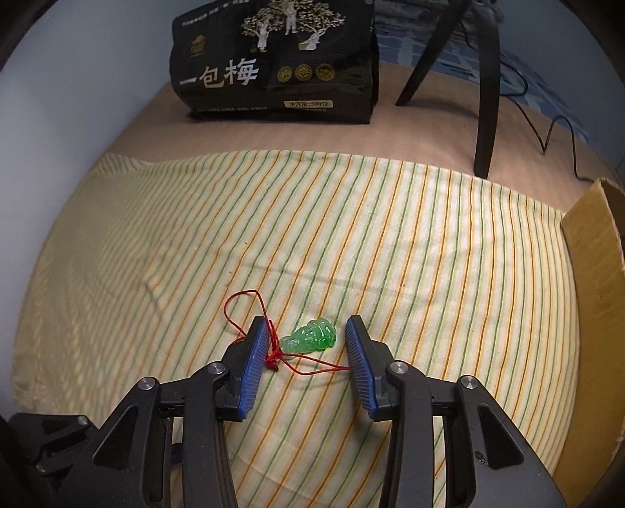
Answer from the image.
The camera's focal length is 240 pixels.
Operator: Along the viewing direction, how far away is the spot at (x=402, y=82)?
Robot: 25.0 centimetres
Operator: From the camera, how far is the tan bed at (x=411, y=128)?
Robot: 19.5 centimetres
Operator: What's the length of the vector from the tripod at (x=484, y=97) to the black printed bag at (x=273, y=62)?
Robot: 18.7 centimetres
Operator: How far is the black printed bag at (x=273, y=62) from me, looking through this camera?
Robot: 17.1 centimetres
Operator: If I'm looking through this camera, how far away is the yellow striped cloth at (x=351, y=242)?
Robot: 14.0 centimetres
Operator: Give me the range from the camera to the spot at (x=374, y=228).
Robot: 14.2 centimetres
